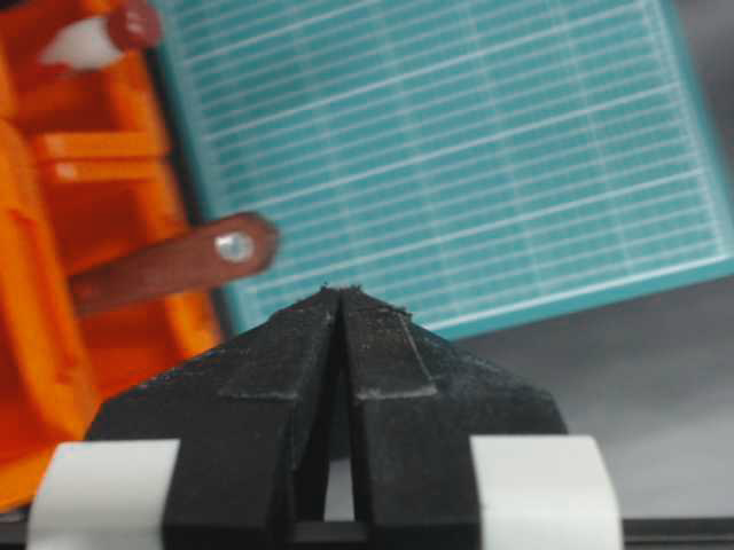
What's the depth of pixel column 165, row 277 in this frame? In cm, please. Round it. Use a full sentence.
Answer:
The distance between the lens and pixel column 165, row 277 is 29 cm.
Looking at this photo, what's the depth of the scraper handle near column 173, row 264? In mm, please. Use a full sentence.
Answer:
Looking through the camera, the scraper handle near column 173, row 264 is about 287 mm away.
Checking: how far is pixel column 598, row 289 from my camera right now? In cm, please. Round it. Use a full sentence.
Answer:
The depth of pixel column 598, row 289 is 42 cm.
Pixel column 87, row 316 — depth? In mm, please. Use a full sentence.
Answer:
Pixel column 87, row 316 appears at a camera distance of 325 mm.
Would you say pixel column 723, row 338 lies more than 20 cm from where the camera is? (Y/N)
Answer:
Y
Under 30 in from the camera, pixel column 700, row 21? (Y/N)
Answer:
Y
